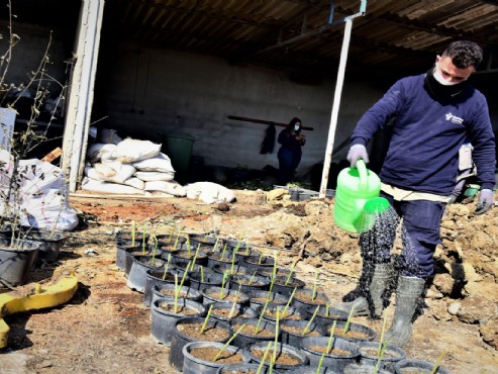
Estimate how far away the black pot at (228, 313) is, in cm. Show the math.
Edge pixels: (207, 311), (255, 313)
True size ~ 27.1 cm
Size in the image = sqrt((255 - 207)**2 + (313 - 311)**2) = 48 px
Focal length ~ 550 px
Depth = focal length * true size / size in the image = 550 * 27.1 / 48 = 310.5 cm
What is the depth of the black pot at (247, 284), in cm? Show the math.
Edge pixels: (230, 283), (269, 282)
True size ~ 25.9 cm
Size in the image = sqrt((269 - 230)**2 + (283 - 282)**2) = 39 px
Depth = focal length * true size / size in the image = 550 * 25.9 / 39 = 365.3 cm
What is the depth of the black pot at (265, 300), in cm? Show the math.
Edge pixels: (249, 300), (287, 297)
True size ~ 23.7 cm
Size in the image = sqrt((287 - 249)**2 + (300 - 297)**2) = 38 px
Depth = focal length * true size / size in the image = 550 * 23.7 / 38 = 343.0 cm
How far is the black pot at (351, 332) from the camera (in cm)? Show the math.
Edge pixels: (327, 327), (375, 338)
True size ~ 27.8 cm
Size in the image = sqrt((375 - 327)**2 + (338 - 327)**2) = 49 px
Depth = focal length * true size / size in the image = 550 * 27.8 / 49 = 312.0 cm
